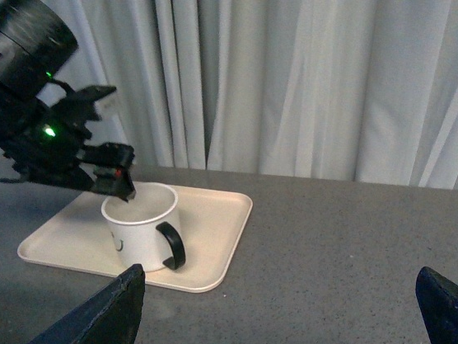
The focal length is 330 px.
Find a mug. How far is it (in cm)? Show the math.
Position in the image: (137, 227)
Opposite edges: (114, 240), (178, 213)
Size in the image = sqrt((178 - 114)^2 + (240 - 213)^2) = 69 px
Physical size ≈ 8.6 cm
Distance = focal length * physical size / size in the image = 330 * 8.6 / 69 = 41.1 cm
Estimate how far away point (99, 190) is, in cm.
37.1
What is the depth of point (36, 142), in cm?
31.4
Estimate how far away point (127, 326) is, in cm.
8.7
